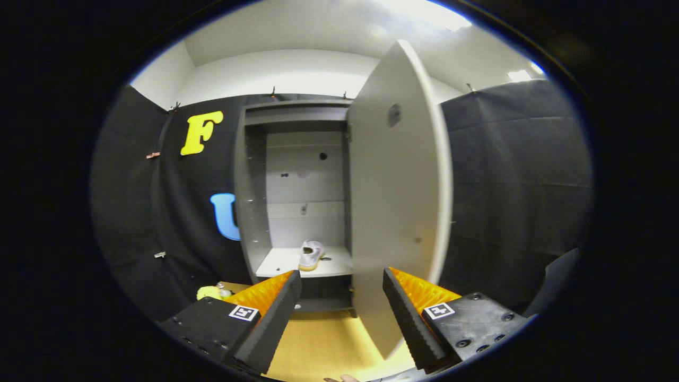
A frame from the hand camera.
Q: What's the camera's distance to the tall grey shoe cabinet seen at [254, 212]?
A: 548mm
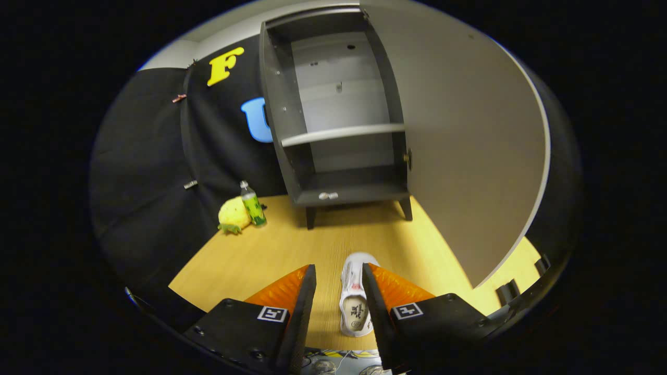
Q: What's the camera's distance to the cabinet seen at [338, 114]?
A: 620mm
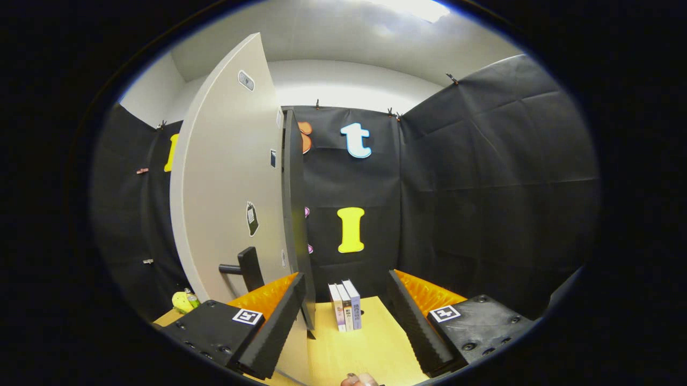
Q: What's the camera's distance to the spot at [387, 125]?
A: 1088mm
